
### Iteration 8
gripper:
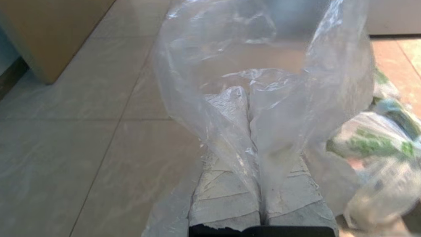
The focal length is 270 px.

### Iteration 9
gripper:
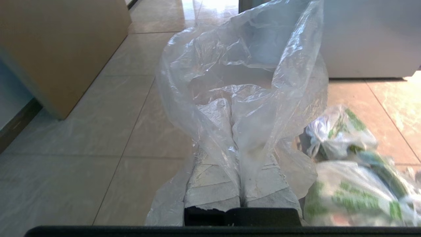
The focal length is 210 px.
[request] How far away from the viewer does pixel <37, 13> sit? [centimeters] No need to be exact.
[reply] 96
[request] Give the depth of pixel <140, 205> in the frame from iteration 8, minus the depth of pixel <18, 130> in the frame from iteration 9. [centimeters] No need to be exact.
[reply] -24
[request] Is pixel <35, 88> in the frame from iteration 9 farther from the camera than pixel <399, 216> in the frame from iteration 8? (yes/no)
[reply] yes
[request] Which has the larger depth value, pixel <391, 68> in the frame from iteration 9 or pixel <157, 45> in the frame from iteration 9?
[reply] pixel <157, 45> in the frame from iteration 9
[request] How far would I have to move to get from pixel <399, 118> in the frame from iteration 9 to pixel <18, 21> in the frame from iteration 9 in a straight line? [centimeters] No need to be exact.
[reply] 173
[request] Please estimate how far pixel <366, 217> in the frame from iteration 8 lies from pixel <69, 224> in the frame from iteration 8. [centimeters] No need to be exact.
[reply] 82
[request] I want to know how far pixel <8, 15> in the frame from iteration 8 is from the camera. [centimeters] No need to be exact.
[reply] 105
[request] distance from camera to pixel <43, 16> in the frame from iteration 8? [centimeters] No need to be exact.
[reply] 122
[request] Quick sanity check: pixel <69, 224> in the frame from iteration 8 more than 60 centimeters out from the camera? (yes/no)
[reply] yes
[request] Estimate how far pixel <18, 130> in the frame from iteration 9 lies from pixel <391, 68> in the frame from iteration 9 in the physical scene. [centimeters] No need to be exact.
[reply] 197
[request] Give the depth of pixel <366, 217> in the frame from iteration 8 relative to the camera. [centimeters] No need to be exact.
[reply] 68
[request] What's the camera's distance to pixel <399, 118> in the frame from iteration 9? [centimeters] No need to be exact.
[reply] 98
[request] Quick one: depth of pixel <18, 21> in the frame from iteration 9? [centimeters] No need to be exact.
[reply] 88
